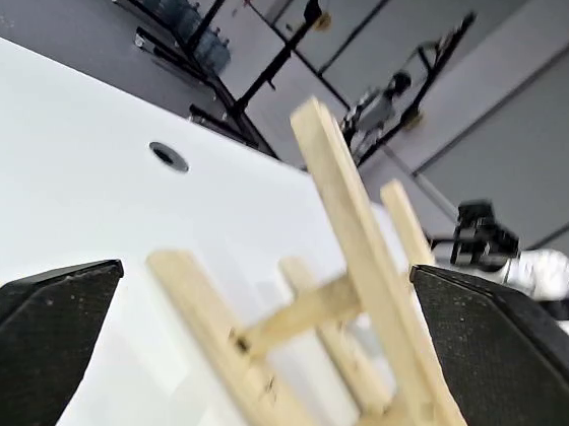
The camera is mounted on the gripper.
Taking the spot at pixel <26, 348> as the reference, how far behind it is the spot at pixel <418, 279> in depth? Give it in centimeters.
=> ~3.8 cm.
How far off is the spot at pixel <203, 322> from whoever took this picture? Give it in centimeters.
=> ~24.9 cm.
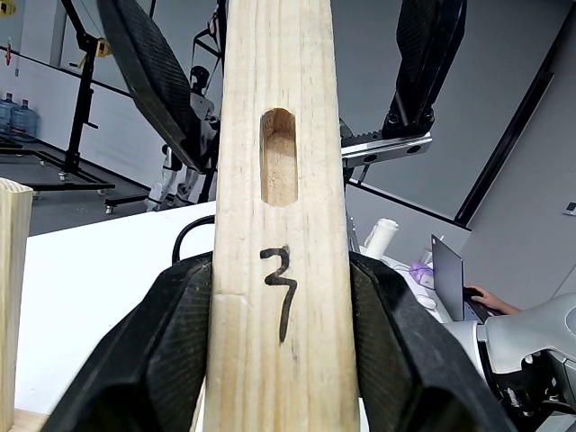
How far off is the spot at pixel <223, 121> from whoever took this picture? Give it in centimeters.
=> ~9.0 cm.
